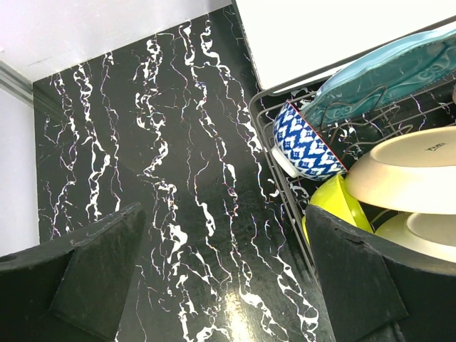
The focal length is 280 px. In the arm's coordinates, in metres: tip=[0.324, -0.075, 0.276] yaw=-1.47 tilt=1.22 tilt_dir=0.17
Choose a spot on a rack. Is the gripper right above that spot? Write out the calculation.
Rack: at (429, 108)
Spot straight below the gripper: (261, 249)
Offset right in the picture: about 0.259 m
Offset up in the picture: about 0.204 m
Picture right, in the arm's axes = (cos(yaw), sin(yaw)) = (cos(-1.47), sin(-1.47)) = (0.101, -0.995)
Picture up, in the arm's axes = (-sin(yaw), cos(yaw)) = (0.995, 0.101)
Move = offset right * picture right + offset up * picture up = 0.259 * (0.101, -0.995) + 0.204 * (0.995, 0.101) = (0.229, -0.237) m
Target = tip + move = (0.324, -0.075) + (0.229, -0.237) = (0.553, -0.312) m
Distance to move = sqrt(0.229^2 + (-0.237)^2) = 0.330 m
Lined up (within 0.02 m)? 0.330 >= 0.02, so no
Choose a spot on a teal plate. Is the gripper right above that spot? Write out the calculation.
Teal plate: at (401, 68)
Spot straight below the gripper: (261, 249)
Offset right in the picture: about 0.171 m
Offset up in the picture: about 0.186 m
Picture right, in the arm's axes = (cos(yaw), sin(yaw)) = (cos(-1.47), sin(-1.47)) = (0.101, -0.995)
Picture up, in the arm's axes = (-sin(yaw), cos(yaw)) = (0.995, 0.101)
Move = offset right * picture right + offset up * picture up = 0.171 * (0.101, -0.995) + 0.186 * (0.995, 0.101) = (0.202, -0.151) m
Target = tip + move = (0.324, -0.075) + (0.202, -0.151) = (0.526, -0.226) m
Distance to move = sqrt(0.202^2 + (-0.151)^2) = 0.252 m
Lined up (within 0.02 m)? 0.252 >= 0.02, so no
